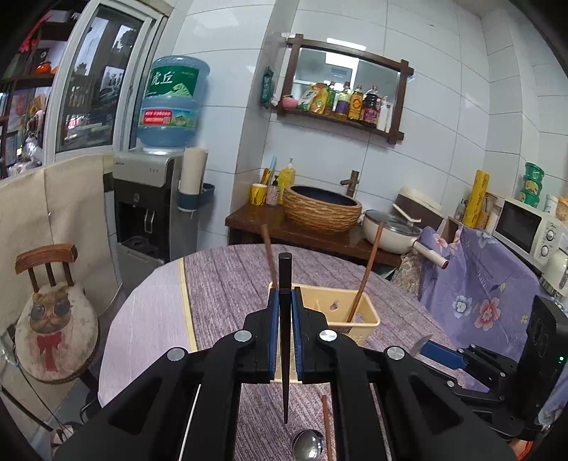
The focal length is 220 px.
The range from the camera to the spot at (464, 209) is one hundred three centimetres.
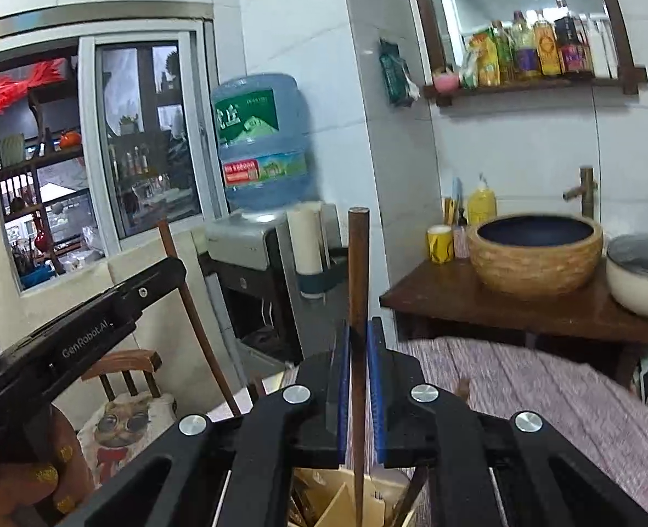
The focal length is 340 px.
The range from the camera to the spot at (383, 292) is one hundred centimetres.
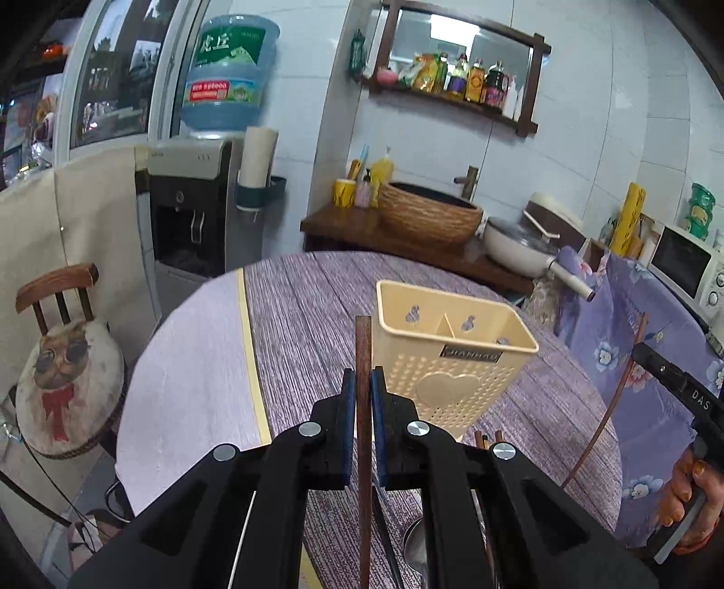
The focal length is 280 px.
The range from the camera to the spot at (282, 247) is ninety-seven centimetres.
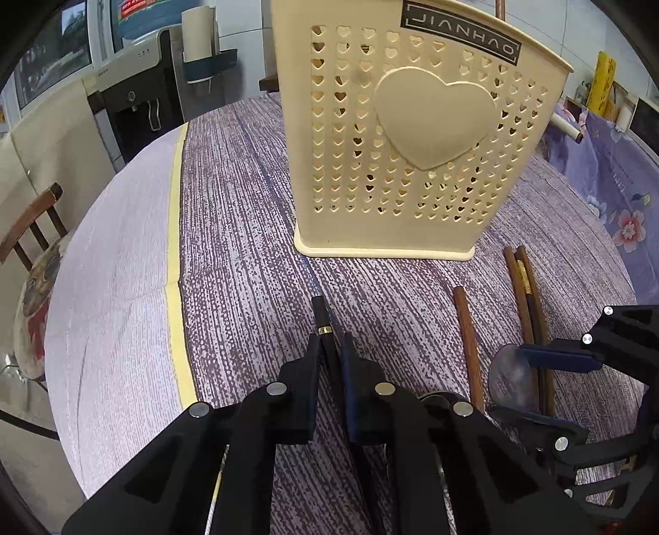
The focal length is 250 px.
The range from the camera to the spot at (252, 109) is thirty-five centimetres.
